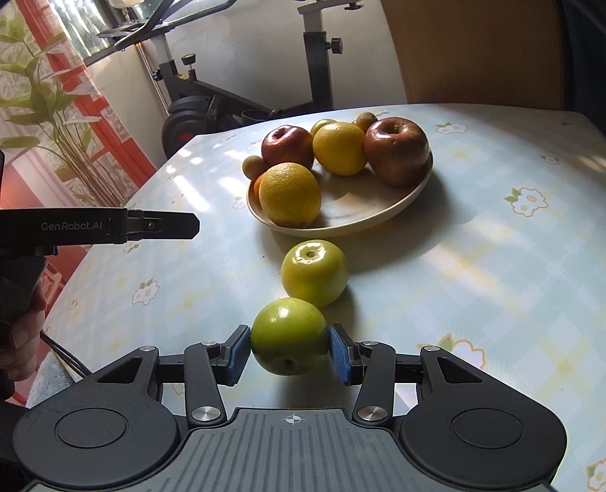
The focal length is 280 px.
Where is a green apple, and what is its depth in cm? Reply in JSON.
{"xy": [290, 335], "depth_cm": 12.4}
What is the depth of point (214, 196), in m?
0.39
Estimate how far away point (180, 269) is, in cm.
30.5
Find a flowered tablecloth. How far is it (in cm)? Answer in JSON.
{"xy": [493, 265], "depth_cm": 17.0}
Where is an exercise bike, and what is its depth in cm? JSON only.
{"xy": [212, 106], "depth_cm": 89.9}
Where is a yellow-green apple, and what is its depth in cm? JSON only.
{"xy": [314, 272], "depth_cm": 18.0}
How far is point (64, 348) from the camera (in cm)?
30.3
